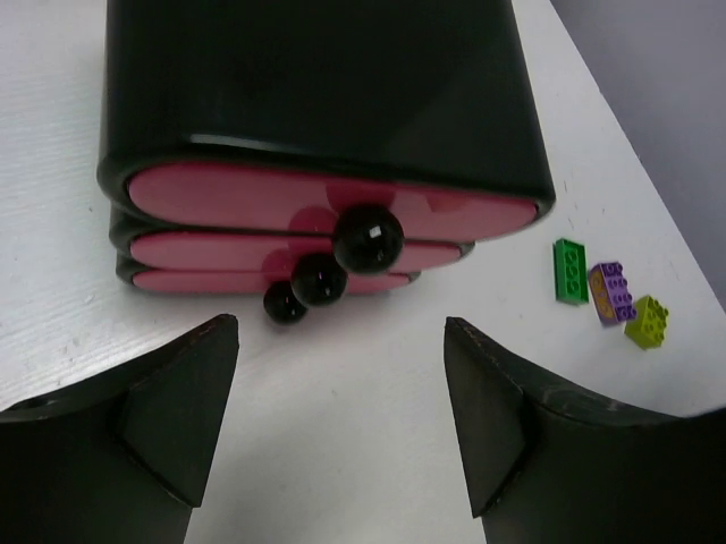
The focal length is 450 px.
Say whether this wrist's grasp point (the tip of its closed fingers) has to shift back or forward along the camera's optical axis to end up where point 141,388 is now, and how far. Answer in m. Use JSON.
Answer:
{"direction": "back", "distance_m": 0.065}

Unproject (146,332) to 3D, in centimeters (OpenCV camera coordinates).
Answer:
(-13.1, 3.5, 27.9)

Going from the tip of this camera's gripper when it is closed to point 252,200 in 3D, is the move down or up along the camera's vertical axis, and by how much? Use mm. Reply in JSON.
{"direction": "up", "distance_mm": 45}

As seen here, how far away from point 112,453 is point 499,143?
0.574ft

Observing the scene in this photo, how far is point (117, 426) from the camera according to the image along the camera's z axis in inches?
2.97

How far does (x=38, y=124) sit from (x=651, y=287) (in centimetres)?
60.4

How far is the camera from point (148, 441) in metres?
0.086

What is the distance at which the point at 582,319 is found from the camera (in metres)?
0.448

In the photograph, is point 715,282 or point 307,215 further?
point 715,282

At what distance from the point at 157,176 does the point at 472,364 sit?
0.112 meters

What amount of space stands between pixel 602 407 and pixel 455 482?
0.986ft

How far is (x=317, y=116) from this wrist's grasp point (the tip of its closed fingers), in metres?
0.072

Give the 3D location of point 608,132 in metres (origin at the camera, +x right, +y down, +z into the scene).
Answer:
(0.324, -0.184, 0.562)

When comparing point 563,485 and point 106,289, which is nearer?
point 563,485

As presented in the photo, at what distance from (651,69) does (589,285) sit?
33.3 cm

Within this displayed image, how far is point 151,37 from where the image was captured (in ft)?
0.459

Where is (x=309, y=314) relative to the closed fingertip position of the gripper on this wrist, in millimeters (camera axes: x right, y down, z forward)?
(-28, 11, 178)

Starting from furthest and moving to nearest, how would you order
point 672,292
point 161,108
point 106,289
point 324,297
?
point 672,292, point 106,289, point 324,297, point 161,108

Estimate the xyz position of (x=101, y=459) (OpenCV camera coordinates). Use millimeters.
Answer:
(-41, 30, 71)

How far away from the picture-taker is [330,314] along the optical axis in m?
0.335

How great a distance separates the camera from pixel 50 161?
0.282 m

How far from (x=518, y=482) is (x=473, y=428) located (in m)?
0.029

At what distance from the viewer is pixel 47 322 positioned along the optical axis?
0.847 feet

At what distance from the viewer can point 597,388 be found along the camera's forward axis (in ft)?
1.411

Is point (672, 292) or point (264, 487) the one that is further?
point (672, 292)

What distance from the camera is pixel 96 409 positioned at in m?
0.072

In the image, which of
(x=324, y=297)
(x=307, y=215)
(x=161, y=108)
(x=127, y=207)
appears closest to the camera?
(x=161, y=108)
